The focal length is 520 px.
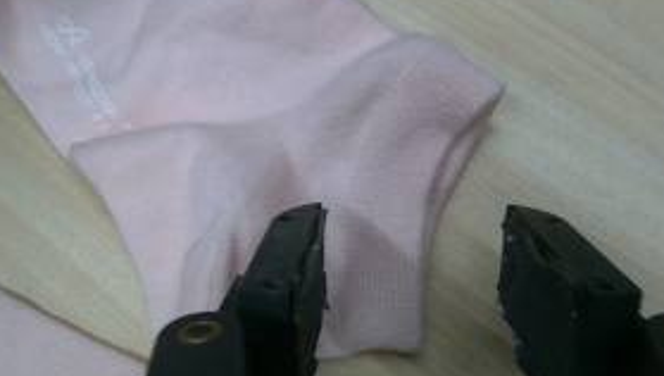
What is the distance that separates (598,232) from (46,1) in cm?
15.8

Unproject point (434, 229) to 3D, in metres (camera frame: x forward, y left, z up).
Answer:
(0.118, -0.024, -0.010)

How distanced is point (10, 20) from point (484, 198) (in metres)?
0.139

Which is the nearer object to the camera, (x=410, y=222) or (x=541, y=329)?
(x=541, y=329)

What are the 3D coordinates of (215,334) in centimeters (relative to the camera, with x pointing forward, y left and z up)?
(6.8, 1.5, -1.9)

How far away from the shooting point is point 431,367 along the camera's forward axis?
0.111 metres

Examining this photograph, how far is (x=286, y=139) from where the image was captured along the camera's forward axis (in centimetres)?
13.0

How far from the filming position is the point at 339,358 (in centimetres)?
11.5

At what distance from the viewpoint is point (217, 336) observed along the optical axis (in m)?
0.067

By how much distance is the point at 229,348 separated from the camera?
0.065 m

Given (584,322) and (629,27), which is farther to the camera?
(629,27)

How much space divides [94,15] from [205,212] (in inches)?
2.70

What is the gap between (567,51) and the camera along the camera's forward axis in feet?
0.405

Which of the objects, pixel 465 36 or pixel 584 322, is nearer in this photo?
pixel 584 322

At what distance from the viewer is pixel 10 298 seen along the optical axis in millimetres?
131

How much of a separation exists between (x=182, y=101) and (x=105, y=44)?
29 mm

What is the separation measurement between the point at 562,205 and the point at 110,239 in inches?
4.28

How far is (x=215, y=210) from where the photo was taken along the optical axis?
12.3cm

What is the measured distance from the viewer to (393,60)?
12.9cm

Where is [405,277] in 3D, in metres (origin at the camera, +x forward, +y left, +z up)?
(0.116, -0.017, -0.020)

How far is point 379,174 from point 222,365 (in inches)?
2.79
